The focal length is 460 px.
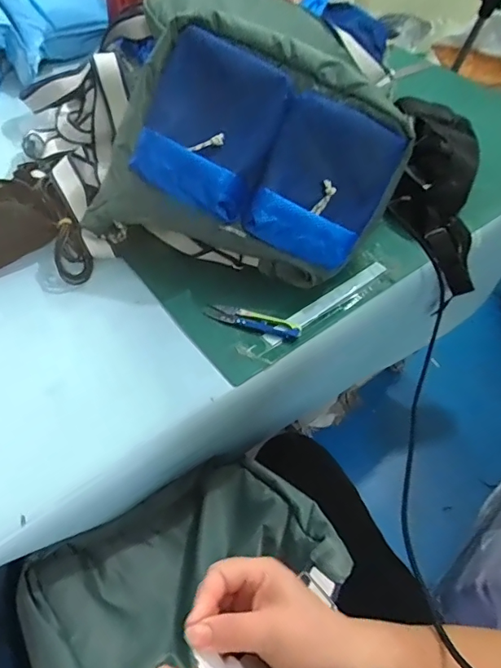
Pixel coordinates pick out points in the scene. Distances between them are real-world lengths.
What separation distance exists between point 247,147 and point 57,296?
11.90 inches

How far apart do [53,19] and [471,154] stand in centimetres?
81.7

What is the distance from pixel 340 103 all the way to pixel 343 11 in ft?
1.30

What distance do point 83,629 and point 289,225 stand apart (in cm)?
48.1

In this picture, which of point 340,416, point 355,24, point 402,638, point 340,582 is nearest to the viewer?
point 402,638

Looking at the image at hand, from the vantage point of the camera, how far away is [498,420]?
4.432 feet

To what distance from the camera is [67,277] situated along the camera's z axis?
570mm

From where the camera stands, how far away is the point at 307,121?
54.2 cm

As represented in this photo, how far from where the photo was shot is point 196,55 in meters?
0.52

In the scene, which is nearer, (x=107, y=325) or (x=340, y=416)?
(x=107, y=325)

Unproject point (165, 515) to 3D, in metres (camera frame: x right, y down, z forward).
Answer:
(-0.112, 0.239, 0.604)

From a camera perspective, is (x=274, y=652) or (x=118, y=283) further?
(x=118, y=283)

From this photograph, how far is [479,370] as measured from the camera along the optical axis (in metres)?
1.41

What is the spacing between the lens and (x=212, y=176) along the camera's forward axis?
0.53 meters

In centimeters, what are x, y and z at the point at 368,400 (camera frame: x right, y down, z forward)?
(31.6, 18.0, 126.0)

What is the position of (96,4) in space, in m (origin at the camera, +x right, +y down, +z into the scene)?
(-0.331, -0.706, 0.961)

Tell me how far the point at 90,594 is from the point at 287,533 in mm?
221

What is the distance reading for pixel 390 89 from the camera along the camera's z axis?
27.42 inches

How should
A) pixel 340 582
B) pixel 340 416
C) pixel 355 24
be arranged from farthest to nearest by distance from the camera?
pixel 340 416 → pixel 355 24 → pixel 340 582

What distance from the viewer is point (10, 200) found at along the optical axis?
569 mm

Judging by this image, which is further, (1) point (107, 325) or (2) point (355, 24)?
(2) point (355, 24)

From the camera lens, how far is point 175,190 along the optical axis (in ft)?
1.80

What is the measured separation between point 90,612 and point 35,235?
17.55 inches
